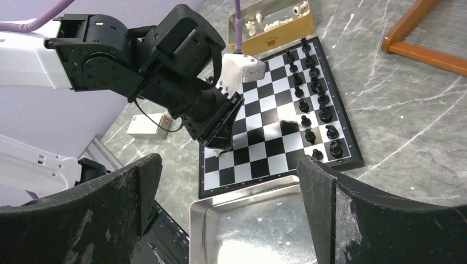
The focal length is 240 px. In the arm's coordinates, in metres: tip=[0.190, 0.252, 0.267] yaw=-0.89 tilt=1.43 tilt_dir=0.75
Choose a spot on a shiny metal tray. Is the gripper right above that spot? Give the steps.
Shiny metal tray: at (250, 228)
Going straight down, the gripper lands at: (313, 226)
Offset right in the picture ≈ -0.099 m
Offset up in the picture ≈ 0.003 m
Picture right, in the arm's axes = (cos(yaw), sin(yaw)) = (cos(-0.89), sin(-0.89)) = (0.629, -0.777)
Picture up, in the arm's axes = (-sin(yaw), cos(yaw)) = (0.777, 0.629)
Move = offset right × picture right + offset up × picture up = -0.099 × (0.629, -0.777) + 0.003 × (0.777, 0.629) = (-0.060, 0.079) m
Target = tip + move = (0.190, 0.252) + (-0.060, 0.079) = (0.130, 0.331) m
Length of the move = √((-0.060)² + 0.079²) = 0.099 m
Lined up (within 0.02 m)? 0.099 ≥ 0.02, so no
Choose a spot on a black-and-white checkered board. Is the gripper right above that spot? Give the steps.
Black-and-white checkered board: at (271, 144)
Going straight down, the gripper lands at: (313, 226)
Offset right in the picture ≈ -0.046 m
Offset up in the picture ≈ 0.135 m
Picture right, in the arm's axes = (cos(yaw), sin(yaw)) = (cos(-0.89), sin(-0.89)) = (0.629, -0.777)
Picture up, in the arm's axes = (-sin(yaw), cos(yaw)) = (0.777, 0.629)
Move = offset right × picture right + offset up × picture up = -0.046 × (0.629, -0.777) + 0.135 × (0.777, 0.629) = (0.076, 0.121) m
Target = tip + move = (0.190, 0.252) + (0.076, 0.121) = (0.266, 0.373) m
Length of the move = √(0.076² + 0.121²) = 0.143 m
Lined up (within 0.02 m)? 0.143 ≥ 0.02, so no
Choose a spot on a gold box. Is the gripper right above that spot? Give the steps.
Gold box: at (273, 36)
Going straight down, the gripper lands at: (313, 226)
Offset right in the picture ≈ -0.015 m
Offset up in the picture ≈ 0.379 m
Picture right, in the arm's axes = (cos(yaw), sin(yaw)) = (cos(-0.89), sin(-0.89)) = (0.629, -0.777)
Picture up, in the arm's axes = (-sin(yaw), cos(yaw)) = (0.777, 0.629)
Move = offset right × picture right + offset up × picture up = -0.015 × (0.629, -0.777) + 0.379 × (0.777, 0.629) = (0.285, 0.250) m
Target = tip + move = (0.190, 0.252) + (0.285, 0.250) = (0.475, 0.502) m
Length of the move = √(0.285² + 0.250²) = 0.379 m
Lined up (within 0.02 m)? 0.379 ≥ 0.02, so no
